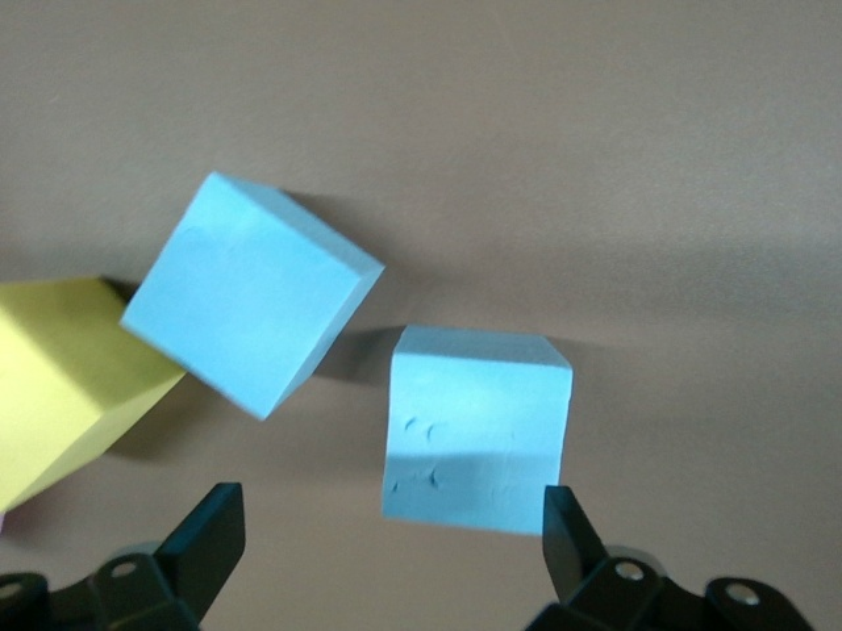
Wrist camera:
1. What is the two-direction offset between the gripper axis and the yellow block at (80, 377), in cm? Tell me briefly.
Roughly 11.2 centimeters to the left and 4.0 centimeters up.
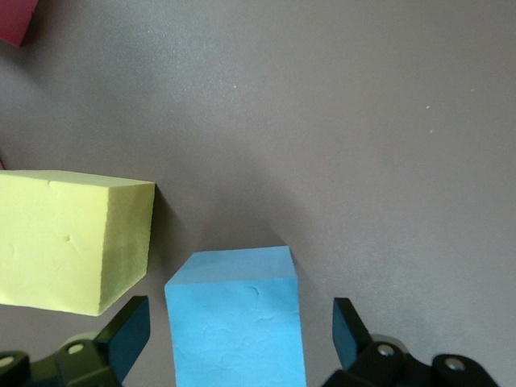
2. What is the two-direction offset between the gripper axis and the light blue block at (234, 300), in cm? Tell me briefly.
Roughly 0.2 centimeters to the left and 1.7 centimeters up.
